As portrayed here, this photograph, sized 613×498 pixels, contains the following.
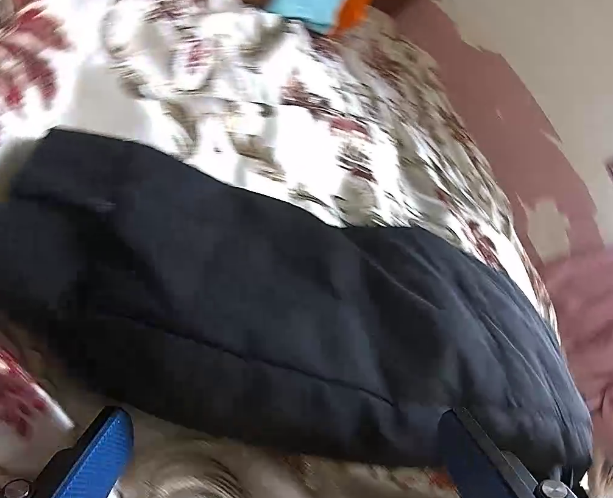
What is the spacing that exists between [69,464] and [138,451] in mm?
41

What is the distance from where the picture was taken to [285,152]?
1.039 feet

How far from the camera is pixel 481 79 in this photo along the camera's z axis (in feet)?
3.93

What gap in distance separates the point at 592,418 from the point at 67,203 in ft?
5.67

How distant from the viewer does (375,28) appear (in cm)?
96.3

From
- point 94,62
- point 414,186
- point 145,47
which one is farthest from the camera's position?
point 414,186

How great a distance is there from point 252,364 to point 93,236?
7.1cm

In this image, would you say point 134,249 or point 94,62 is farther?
point 94,62

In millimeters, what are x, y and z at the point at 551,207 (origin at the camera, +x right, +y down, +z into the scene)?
(899, -185, 1168)

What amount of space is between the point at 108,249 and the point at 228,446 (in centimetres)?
8.8

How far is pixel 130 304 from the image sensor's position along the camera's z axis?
10.9 centimetres

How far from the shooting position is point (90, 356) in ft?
0.35

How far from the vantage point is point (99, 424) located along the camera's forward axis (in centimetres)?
8.4

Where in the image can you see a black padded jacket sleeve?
(243, 295)

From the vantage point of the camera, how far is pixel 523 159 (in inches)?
46.85

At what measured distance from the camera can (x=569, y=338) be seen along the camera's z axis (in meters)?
1.13

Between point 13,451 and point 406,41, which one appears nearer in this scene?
point 13,451

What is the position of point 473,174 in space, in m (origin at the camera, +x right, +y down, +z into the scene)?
(0.455, -0.216, 0.942)
